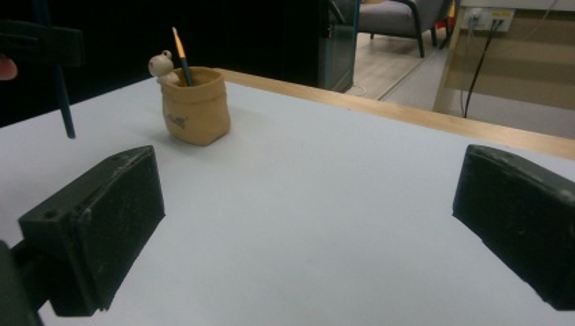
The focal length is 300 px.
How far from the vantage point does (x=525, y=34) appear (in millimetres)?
1162

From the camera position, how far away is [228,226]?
254mm

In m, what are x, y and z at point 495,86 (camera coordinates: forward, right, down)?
(1.300, 0.931, -0.345)

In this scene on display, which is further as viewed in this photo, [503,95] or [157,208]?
[503,95]

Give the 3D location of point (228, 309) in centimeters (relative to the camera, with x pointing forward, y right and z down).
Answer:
(19.4, -3.8, 9.6)

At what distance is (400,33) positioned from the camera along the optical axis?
10.140ft

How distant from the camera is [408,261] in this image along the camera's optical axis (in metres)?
0.22

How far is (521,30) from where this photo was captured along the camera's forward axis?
45.72 inches

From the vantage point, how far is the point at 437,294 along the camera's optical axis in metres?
0.20

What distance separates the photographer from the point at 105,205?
0.205 feet

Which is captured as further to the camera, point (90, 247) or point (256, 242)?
point (256, 242)

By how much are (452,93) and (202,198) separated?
1.76 metres

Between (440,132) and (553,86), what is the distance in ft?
4.13

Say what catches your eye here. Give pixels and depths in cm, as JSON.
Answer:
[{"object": "cup", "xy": [197, 105], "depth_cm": 33.5}]

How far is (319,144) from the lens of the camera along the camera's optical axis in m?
0.36

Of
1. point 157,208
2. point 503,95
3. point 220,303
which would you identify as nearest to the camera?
point 157,208

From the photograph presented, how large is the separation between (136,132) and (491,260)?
420 mm

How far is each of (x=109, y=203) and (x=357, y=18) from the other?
85.76 inches
